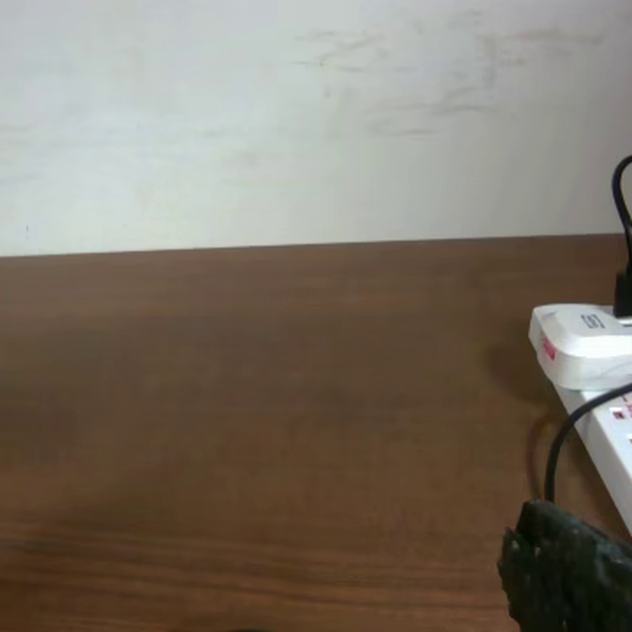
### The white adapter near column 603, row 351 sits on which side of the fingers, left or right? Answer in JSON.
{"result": "right"}

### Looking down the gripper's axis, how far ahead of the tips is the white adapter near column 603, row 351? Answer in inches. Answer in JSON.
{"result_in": 8.2}

